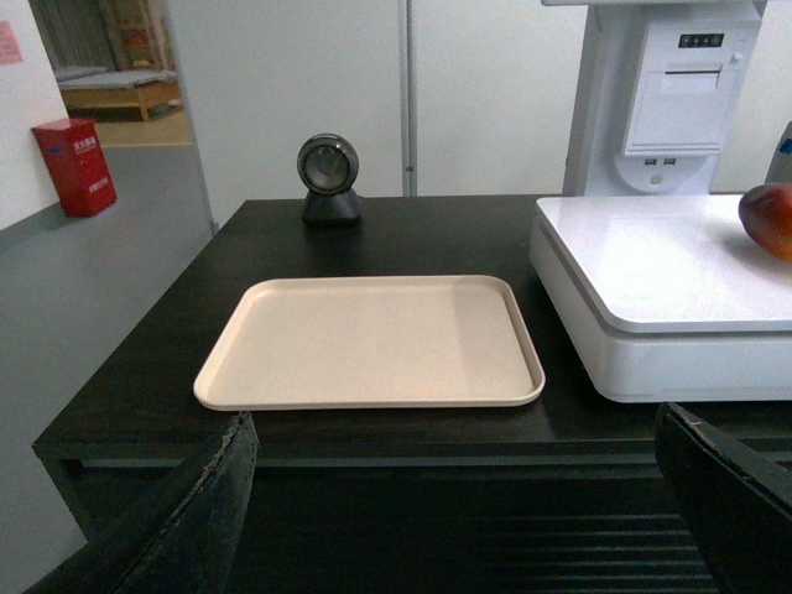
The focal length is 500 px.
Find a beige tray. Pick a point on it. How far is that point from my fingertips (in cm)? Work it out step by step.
Where the fingertips would meet: pixel (452, 422), depth ~ 10.0 cm
Beige tray: pixel (375, 340), depth ~ 50.3 cm
Forward = object depth - fingertip depth = 50.3 - 10.0 = 40.3 cm
Right of the fingertips ~ -4.2 cm
Down from the fingertips ~ 0.9 cm
Total distance = sqrt(forward**2 + right**2 + down**2) = sqrt(40.3**2 + (-4.2)**2 + 0.9**2) = 40.5 cm
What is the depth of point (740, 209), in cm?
46.9
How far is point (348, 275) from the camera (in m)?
0.631
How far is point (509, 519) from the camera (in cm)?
41.3
